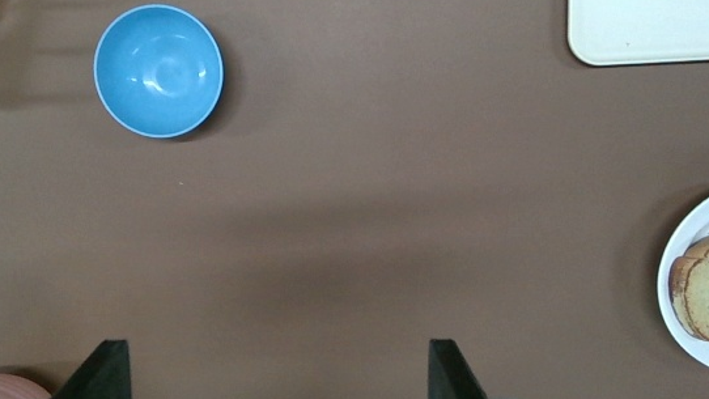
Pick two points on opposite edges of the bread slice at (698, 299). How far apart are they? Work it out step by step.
Physical size ≈ 10.2 cm
Opposite edges: (698, 242), (698, 338)
Size in pixels = 338 - 242 = 96 px
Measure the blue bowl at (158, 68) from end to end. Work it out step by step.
Physical size ≈ 13.7 cm
Opposite edges: (158, 4), (158, 138)
Size in pixels = 138 - 4 = 134 px
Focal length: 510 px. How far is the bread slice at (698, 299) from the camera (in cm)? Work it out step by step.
Depth = focal length × physical size / size in pixels = 510 × 10.2 / 96 = 54.2 cm
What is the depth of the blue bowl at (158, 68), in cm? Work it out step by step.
Depth = focal length × physical size / size in pixels = 510 × 13.7 / 134 = 52.1 cm
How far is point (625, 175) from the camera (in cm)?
55.7
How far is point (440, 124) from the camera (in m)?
0.560
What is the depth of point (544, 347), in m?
0.585
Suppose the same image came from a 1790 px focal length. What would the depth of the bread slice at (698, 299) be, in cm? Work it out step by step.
Depth = focal length × physical size / size in pixels = 1790 × 10.2 / 96 = 190.2 cm
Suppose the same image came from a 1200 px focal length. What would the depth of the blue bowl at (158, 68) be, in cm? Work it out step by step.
Depth = focal length × physical size / size in pixels = 1200 × 13.7 / 134 = 122.7 cm
